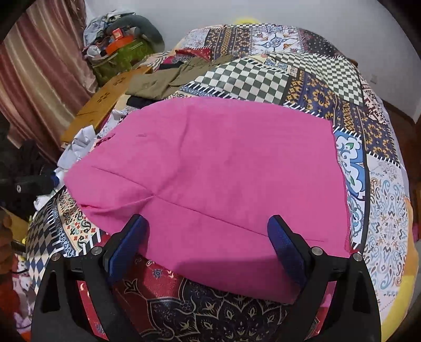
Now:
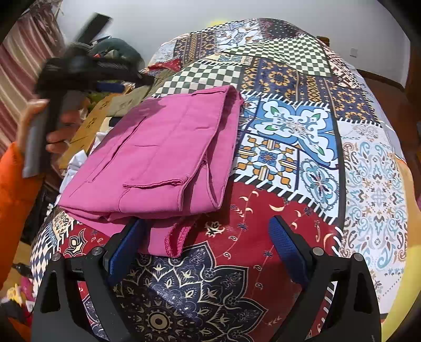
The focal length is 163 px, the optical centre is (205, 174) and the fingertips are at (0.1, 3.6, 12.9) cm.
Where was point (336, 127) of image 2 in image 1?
[365, 160]
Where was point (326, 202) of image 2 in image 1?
[353, 230]
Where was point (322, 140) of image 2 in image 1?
[354, 170]
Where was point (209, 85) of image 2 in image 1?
[255, 88]
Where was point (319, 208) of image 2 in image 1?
[348, 234]
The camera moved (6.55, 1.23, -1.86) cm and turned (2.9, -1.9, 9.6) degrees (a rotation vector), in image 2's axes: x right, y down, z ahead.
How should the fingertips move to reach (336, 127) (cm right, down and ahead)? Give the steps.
Same point in image 1: (365, 160)
Lens distortion: too large to triangulate
Estimated depth ≈ 18.1 cm
Right of the camera ≈ 19.9 cm
Down from the camera ≈ -7.1 cm
Offset = (right, down, depth) − fingertips = (19.9, -7.1, 18.1) − (0.1, 3.6, 12.9) = (19.8, -10.7, 5.2) cm
Between the fingers? no
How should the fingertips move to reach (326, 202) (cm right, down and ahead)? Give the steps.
Same point in image 1: (353, 230)
Lens distortion: too large to triangulate
Estimated depth ≈ 13.7 cm
Right of the camera ≈ 12.9 cm
Down from the camera ≈ 3.1 cm
Offset = (right, down, depth) − fingertips = (12.9, 3.1, 13.7) − (0.1, 3.6, 12.9) = (12.8, -0.5, 0.8) cm
Between the fingers? no
